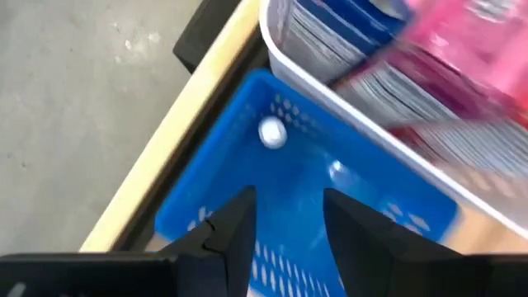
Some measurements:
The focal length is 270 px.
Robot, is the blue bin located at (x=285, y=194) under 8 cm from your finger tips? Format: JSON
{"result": false}
